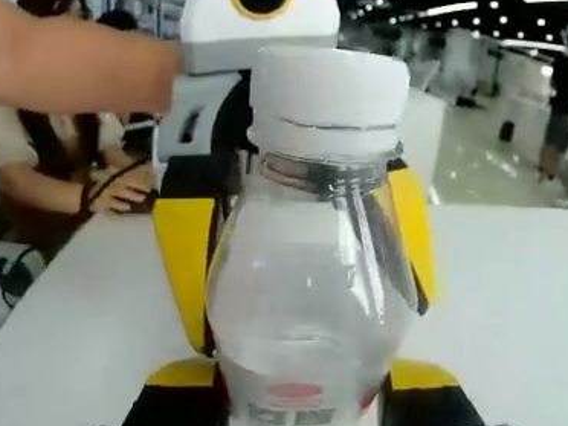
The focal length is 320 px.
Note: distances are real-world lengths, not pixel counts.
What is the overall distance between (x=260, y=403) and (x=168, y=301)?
9.74 inches

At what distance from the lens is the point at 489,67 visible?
150.96 inches

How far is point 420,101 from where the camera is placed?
161.8cm

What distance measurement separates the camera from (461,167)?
2894mm

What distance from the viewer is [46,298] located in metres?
0.283

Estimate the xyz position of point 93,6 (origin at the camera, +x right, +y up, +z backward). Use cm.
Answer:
(-140.1, 148.8, -169.8)

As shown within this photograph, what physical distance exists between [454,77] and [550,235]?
490.9 centimetres

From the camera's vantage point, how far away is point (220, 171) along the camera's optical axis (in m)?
0.121

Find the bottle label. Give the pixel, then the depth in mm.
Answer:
(296, 408), 76 mm

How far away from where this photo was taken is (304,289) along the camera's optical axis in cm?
6.6

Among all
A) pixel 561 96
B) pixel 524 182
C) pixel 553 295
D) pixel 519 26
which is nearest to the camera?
pixel 553 295

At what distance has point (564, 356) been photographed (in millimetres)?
204

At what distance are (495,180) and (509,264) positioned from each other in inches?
113.67

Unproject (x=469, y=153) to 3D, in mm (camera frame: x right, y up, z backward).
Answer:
(2154, 706, -3302)

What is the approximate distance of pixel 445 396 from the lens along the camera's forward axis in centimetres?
7.1

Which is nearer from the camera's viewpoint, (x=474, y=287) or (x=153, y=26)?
(x=474, y=287)

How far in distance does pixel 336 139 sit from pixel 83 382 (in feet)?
0.904

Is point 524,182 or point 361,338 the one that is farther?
point 524,182
